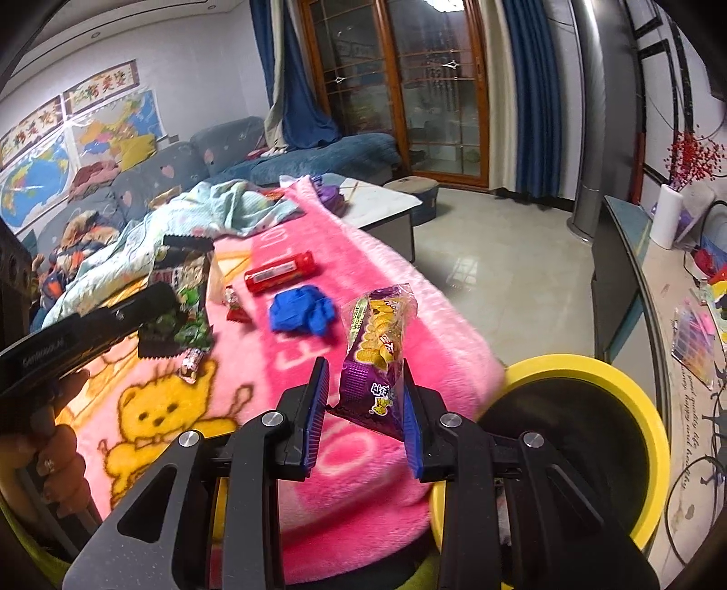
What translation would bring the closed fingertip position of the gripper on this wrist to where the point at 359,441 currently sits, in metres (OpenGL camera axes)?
(-0.003, -0.068, -0.055)

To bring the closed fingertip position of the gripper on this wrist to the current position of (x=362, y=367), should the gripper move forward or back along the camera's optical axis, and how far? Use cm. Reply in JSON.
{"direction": "back", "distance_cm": 3.0}

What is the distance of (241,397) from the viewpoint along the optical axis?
23.0 cm

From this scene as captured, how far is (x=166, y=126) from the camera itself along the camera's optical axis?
78.06 inches

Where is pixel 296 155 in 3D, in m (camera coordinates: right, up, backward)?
(-0.484, 1.059, -1.847)

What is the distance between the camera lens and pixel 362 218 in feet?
2.783

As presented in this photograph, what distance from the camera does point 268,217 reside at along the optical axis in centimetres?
52.9

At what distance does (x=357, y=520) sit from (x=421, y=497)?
57 millimetres

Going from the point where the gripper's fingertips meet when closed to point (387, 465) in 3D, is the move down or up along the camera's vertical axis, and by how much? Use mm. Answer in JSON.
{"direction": "down", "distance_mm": 83}

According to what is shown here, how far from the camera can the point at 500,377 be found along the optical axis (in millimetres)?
216

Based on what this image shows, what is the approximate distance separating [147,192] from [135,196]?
0.128 meters

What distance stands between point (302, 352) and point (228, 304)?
13.4 centimetres

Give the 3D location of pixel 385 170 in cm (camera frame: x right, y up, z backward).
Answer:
(20.6, 107.4, -217.0)

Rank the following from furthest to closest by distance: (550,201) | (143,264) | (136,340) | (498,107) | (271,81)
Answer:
(271,81)
(550,201)
(498,107)
(143,264)
(136,340)

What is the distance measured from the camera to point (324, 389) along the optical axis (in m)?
0.107

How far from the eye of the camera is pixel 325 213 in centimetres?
54.4

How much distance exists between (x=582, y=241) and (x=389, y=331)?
72.34 inches

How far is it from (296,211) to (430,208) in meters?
1.302

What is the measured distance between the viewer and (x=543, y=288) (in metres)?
1.073

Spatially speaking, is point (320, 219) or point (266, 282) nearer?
point (266, 282)

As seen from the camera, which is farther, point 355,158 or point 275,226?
point 355,158

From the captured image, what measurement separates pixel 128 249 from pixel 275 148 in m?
2.153

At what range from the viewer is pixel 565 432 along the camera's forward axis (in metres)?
0.263

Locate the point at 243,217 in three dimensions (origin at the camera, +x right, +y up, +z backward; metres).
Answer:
(-0.246, 0.168, -0.530)

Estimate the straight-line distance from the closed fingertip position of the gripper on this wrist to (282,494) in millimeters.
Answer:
123

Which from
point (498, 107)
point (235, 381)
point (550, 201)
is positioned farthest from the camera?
point (550, 201)

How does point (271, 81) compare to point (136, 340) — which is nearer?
point (136, 340)
